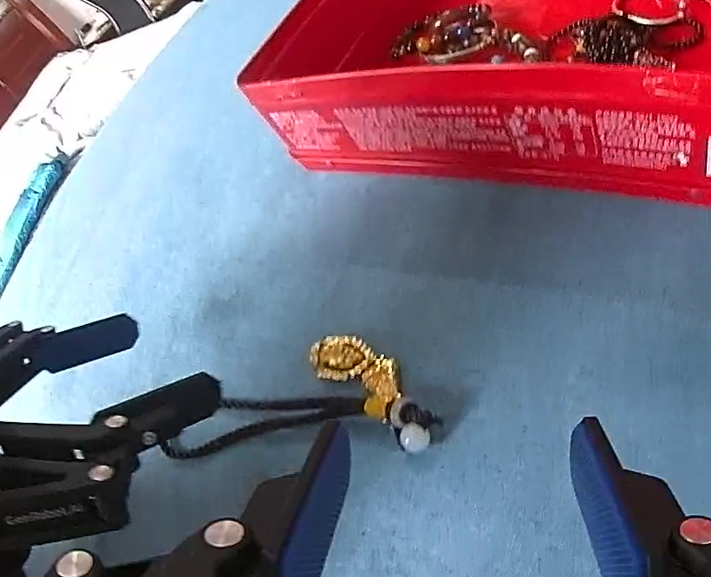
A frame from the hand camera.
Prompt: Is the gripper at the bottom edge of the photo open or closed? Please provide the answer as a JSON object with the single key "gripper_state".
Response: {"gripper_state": "open"}

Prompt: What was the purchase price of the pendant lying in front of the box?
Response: The photo cannot show its price.

Prompt: How far off is the spot at pixel <349, 261> from the spot at pixel <617, 545>, in inches?
Response: 7.3

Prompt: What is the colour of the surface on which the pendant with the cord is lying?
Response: Blue.

Prompt: What's the length of the vector from the spot at pixel <130, 284> to the red tray at <529, 137>, in inches?
Response: 10.3

